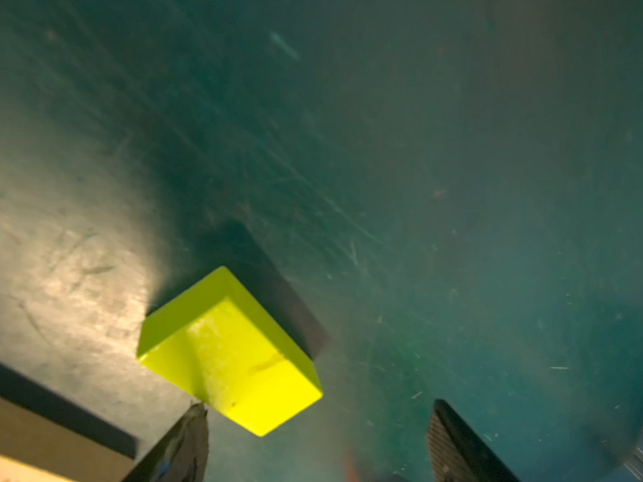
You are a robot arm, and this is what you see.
how far is the lime green block seen at (x=215, y=345) off the gripper centerline, left or right?
=> Roughly 1.1 inches left for the lime green block seen at (x=215, y=345).
In this camera frame, is the lime green block seen at (x=215, y=345) above or below where the gripper is pointing, i.e. should it move up or down?
=> Camera frame says up.
